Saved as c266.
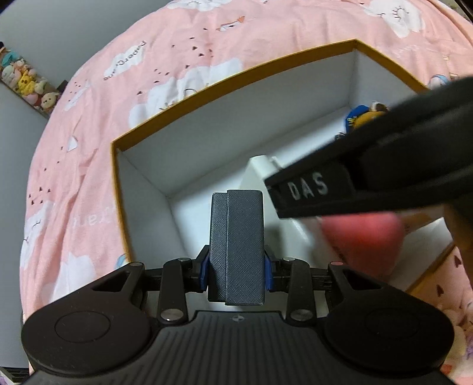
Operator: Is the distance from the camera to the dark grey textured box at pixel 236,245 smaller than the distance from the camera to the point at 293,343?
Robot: No
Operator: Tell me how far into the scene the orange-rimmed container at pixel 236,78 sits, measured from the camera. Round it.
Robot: Roughly 7 in.
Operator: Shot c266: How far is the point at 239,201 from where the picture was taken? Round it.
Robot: Depth: 5 in.
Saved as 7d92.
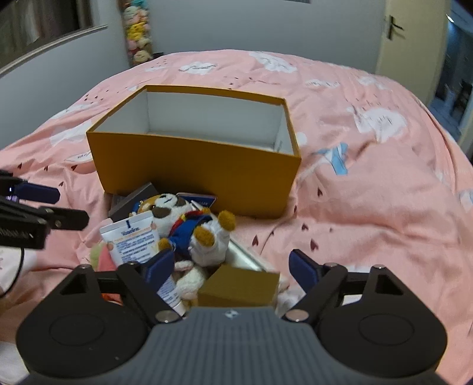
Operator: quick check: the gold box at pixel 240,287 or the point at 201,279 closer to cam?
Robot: Going with the gold box at pixel 240,287.
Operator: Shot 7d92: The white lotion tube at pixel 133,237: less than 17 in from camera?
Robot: Yes
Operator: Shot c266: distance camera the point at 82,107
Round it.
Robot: Estimated at 19 in.
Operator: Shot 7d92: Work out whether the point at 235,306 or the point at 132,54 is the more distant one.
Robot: The point at 132,54 lies farther out.
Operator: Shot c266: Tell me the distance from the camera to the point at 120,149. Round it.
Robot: Somewhere near 7 in.
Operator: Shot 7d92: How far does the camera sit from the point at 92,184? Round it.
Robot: 14 in or so.
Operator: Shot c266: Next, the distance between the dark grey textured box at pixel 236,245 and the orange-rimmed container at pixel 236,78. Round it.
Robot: roughly 6 in
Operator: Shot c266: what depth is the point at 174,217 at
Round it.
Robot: Close to 10 in.
